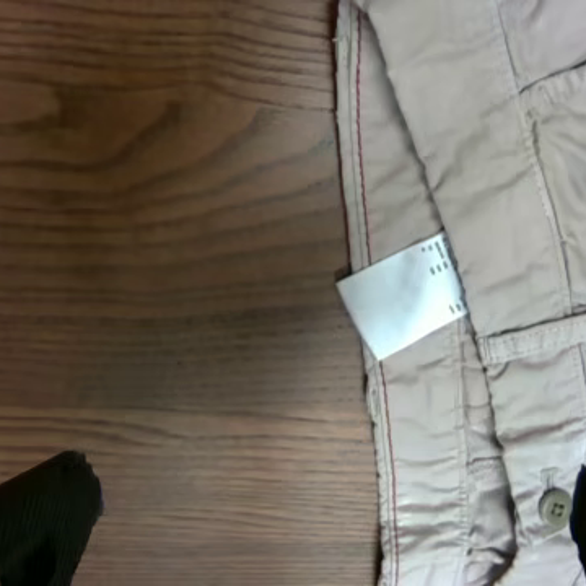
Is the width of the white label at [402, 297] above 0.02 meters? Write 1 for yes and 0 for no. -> 1
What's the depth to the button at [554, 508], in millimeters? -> approximately 259 millimeters
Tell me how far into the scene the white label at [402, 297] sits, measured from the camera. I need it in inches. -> approximately 8.3 inches
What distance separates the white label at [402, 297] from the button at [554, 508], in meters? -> approximately 0.140 meters
